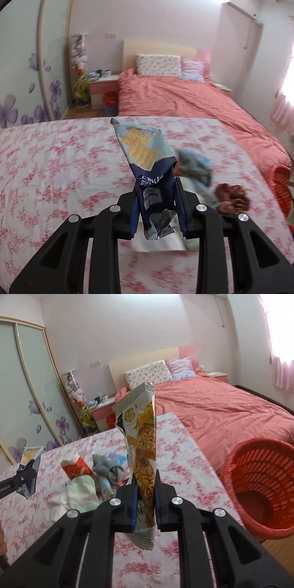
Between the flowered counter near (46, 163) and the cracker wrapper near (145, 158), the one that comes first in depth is the cracker wrapper.
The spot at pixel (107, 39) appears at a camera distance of 1.59 m.
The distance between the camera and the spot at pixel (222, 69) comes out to 2.18 m.
